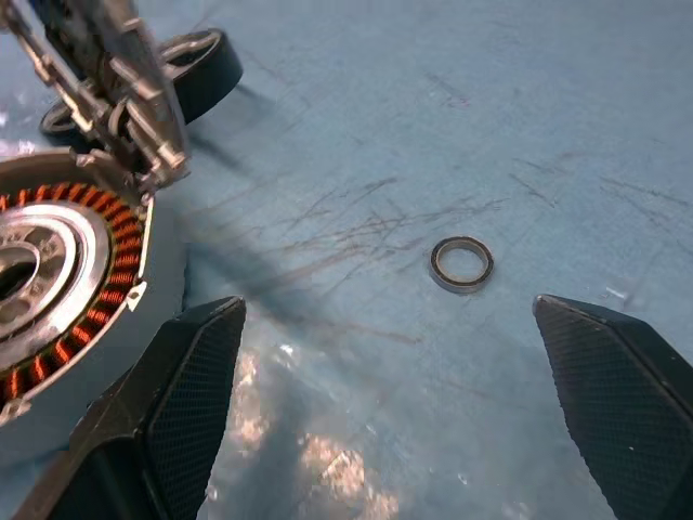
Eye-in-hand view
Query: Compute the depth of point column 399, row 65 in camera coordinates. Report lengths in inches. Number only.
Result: 8.3
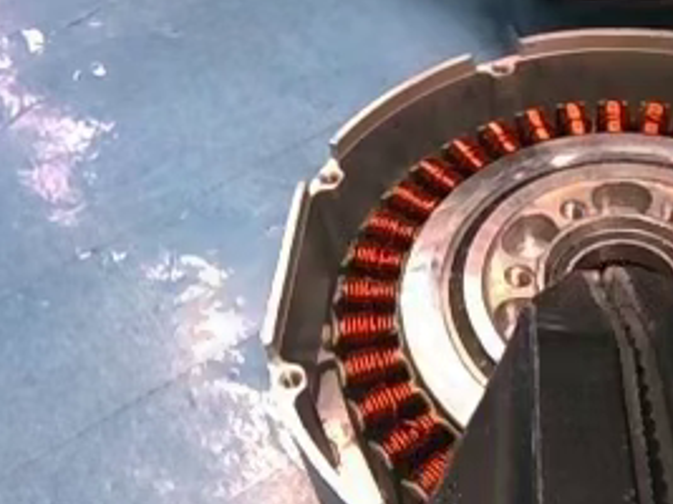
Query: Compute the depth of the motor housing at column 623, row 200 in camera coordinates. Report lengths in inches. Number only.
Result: 5.7
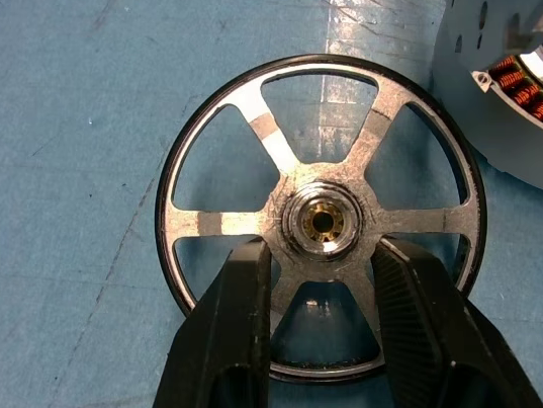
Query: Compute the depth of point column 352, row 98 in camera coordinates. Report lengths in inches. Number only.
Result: 5.5
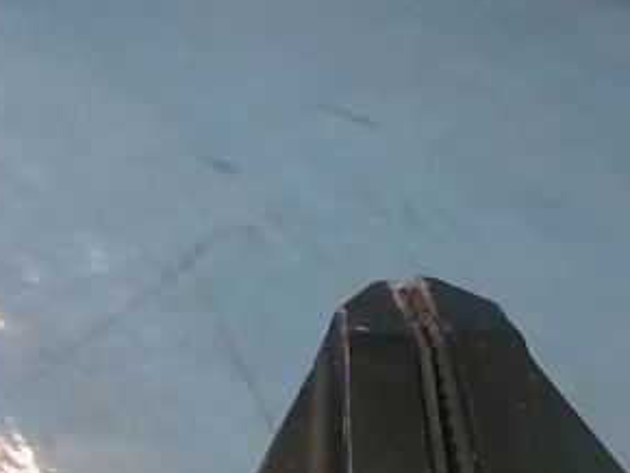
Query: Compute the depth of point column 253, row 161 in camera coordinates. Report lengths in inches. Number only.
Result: 13.2
